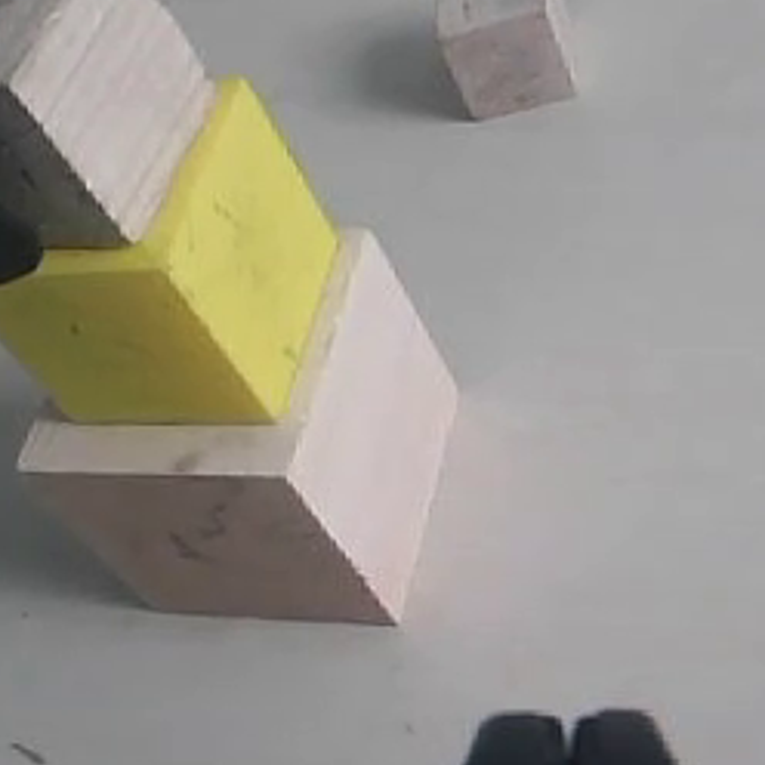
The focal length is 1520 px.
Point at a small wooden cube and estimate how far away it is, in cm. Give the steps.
Location: (504, 23)
Opposite edges: (444, 46), (566, 16)
Size in pixels = √((566 - 444)² + (46 - 16)²) = 126 px
Real size ≈ 4.4 cm
Depth = focal length · real size / size in pixels = 1520 · 4.4 / 126 = 53.1 cm
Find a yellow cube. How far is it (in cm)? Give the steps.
Location: (180, 325)
Opposite edges: (53, 399), (317, 201)
Size in pixels = √((317 - 53)² + (399 - 201)²) = 330 px
Real size ≈ 8.4 cm
Depth = focal length · real size / size in pixels = 1520 · 8.4 / 330 = 38.7 cm
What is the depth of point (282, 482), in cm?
37.3
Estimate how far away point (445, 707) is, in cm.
41.2
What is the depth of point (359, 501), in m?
0.41
